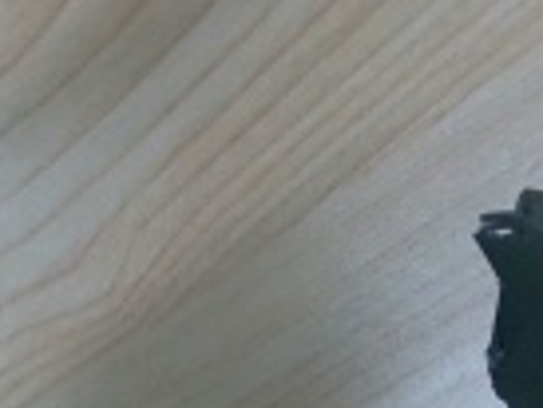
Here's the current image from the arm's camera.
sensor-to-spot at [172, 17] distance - 0.176 metres.
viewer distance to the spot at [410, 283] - 0.171 metres.
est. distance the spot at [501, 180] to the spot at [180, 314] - 0.067 metres.
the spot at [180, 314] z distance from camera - 0.168 metres.
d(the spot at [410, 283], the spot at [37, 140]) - 0.079 metres.
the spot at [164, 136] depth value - 0.172 metres.
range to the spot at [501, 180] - 0.175 metres.
